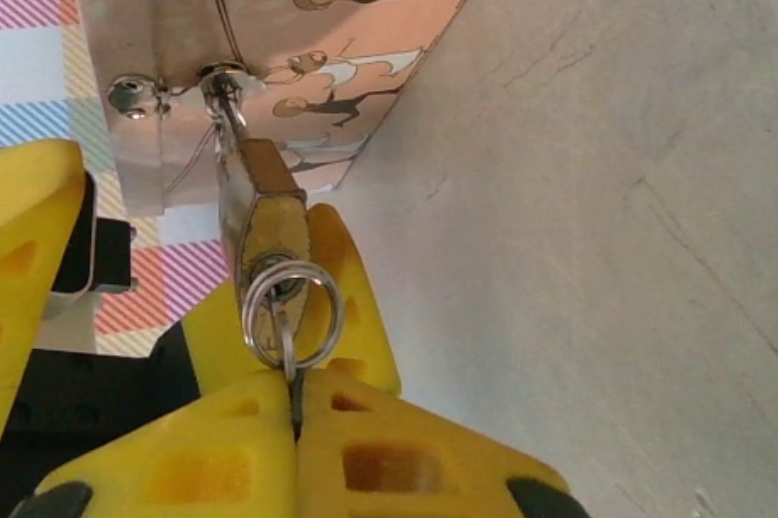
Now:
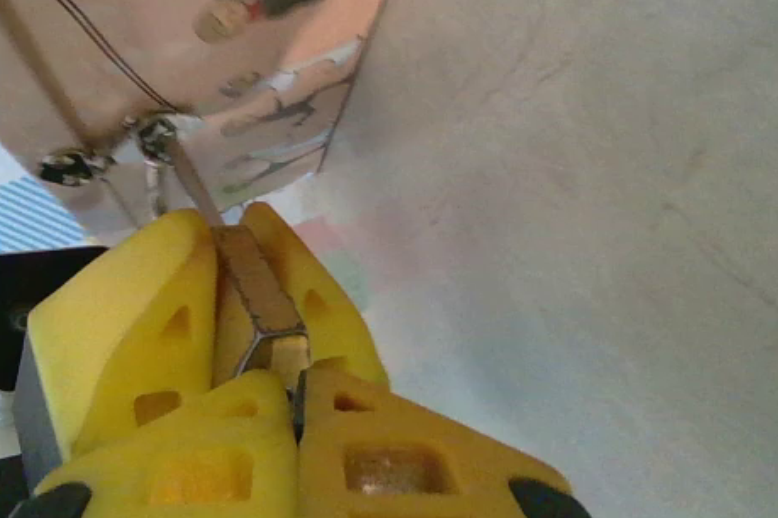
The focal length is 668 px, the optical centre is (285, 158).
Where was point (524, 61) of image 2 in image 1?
[553, 51]
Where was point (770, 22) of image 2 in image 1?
[753, 30]
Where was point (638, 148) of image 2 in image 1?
[629, 129]
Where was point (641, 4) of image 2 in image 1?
[661, 8]
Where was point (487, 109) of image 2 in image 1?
[509, 91]
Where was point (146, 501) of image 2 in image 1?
on the gripper
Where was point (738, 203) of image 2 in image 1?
[696, 177]
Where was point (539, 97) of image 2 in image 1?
[558, 82]
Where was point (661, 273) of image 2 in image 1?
[622, 238]
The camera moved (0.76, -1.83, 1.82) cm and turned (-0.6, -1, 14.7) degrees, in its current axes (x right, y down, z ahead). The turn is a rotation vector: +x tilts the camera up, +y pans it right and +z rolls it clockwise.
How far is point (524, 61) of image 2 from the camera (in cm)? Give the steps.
In image 1: (553, 51)
Lens distortion: small
With the camera's turn undone = (553, 51) rotated by (0.6, 1, -14.7) degrees = (530, -24)
Shift in y = -24 - 61 = -85 px
Pixels from centre = -24 - 158 = -182 px
Depth = (focal length × move down - pixels from centre × move ahead) / shift = (668 × (-1.83) - (-182) × 1.82) / (-85) = (-1222.44 - (-331.24)) / (-85) = -891.2 / (-85) = 10.5 cm
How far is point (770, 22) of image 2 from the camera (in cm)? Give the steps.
In image 1: (753, 30)
Lens distortion: small
With the camera's turn undone = (753, 30) rotated by (0.6, 1, -14.7) degrees = (722, -97)
Shift in y = -97 - 22 = -119 px
Pixels from centre = -97 - 158 = -255 px
Depth = (focal length × move down - pixels from centre × move ahead) / shift = (668 × (-1.83) - (-255) × 1.82) / (-119) = (-1222.44 - (-464.1)) / (-119) = -758.34 / (-119) = 6.4 cm
